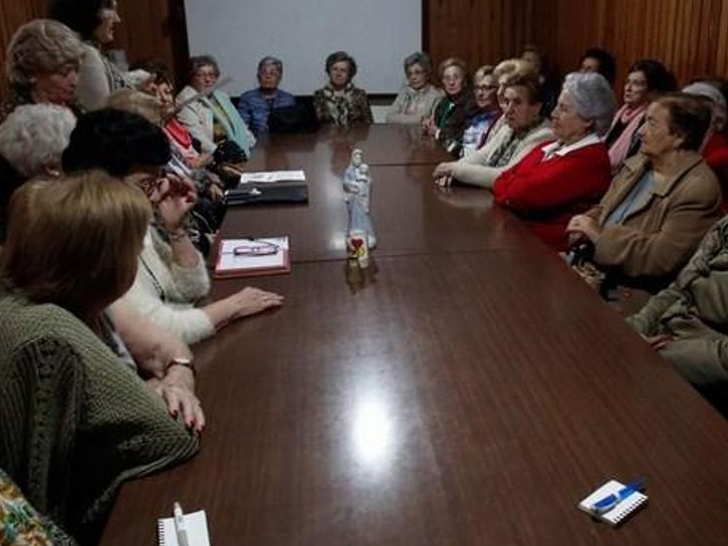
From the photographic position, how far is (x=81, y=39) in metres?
3.36

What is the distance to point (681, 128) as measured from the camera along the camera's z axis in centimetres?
234

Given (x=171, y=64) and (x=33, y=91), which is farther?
(x=171, y=64)

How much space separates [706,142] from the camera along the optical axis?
298 centimetres

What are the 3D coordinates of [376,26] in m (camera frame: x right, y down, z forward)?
(0.12, -2.08, 6.36)

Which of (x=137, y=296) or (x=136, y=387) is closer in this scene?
(x=136, y=387)

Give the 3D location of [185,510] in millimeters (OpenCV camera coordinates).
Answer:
(-251, 340, 1111)

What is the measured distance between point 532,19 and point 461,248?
4717 mm

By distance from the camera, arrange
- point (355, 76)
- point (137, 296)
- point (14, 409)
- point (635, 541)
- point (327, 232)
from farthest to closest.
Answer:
point (355, 76)
point (327, 232)
point (137, 296)
point (14, 409)
point (635, 541)

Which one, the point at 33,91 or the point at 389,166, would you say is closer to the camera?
the point at 33,91

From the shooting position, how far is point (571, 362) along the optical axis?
1.48 metres

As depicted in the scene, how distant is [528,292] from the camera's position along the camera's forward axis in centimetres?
188

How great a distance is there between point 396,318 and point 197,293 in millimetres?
532

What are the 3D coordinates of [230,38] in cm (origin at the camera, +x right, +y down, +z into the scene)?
(-108, -192, 633)

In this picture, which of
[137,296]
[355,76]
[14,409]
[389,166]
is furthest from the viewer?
[355,76]

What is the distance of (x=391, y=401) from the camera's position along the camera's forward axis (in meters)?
1.38

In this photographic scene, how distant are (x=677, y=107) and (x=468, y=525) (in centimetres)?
180

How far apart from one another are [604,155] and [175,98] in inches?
123

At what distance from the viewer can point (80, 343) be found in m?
1.20

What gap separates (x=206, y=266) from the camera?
7.17 feet

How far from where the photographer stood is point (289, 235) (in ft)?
8.11

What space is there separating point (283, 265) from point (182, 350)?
0.61 metres

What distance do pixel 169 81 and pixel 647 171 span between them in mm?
2892
